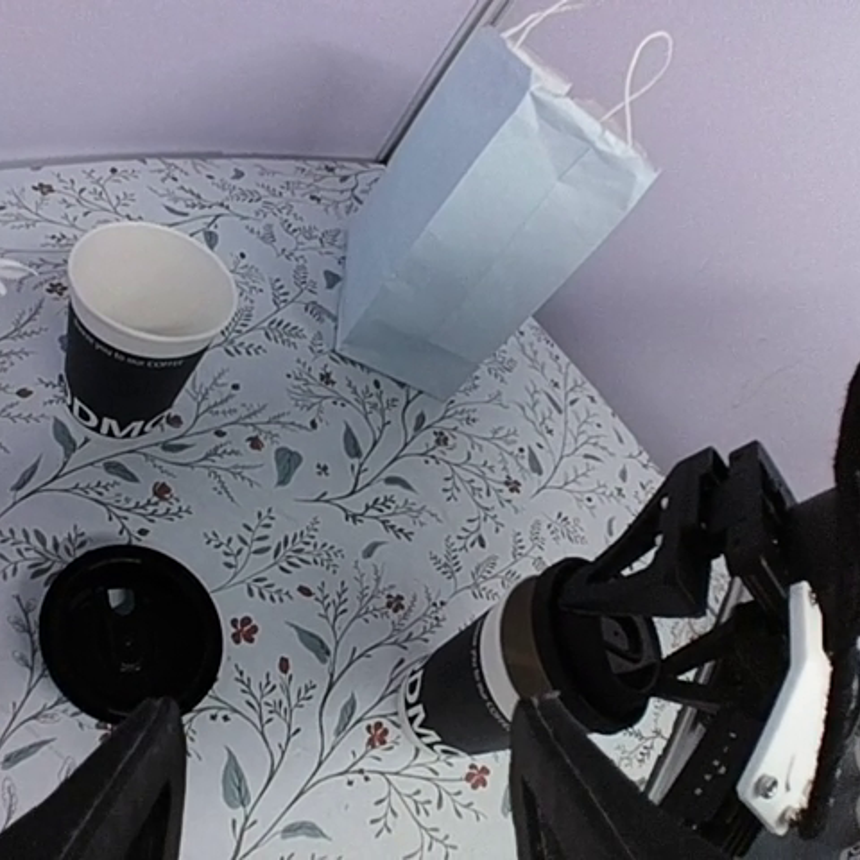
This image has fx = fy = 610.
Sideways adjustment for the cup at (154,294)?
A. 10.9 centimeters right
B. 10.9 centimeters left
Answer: B. 10.9 centimeters left
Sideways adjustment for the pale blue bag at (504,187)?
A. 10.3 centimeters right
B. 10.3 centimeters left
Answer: A. 10.3 centimeters right
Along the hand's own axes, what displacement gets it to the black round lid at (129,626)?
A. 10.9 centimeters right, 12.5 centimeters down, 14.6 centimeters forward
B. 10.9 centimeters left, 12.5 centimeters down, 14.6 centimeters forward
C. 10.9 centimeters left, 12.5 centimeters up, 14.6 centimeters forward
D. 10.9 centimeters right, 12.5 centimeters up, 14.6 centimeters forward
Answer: B. 10.9 centimeters left, 12.5 centimeters down, 14.6 centimeters forward
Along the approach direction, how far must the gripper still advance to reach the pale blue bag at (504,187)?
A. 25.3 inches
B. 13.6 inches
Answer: B. 13.6 inches
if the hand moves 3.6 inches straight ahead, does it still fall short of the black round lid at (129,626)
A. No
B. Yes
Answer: B. Yes
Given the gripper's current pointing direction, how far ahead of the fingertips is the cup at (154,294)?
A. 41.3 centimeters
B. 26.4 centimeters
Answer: B. 26.4 centimeters
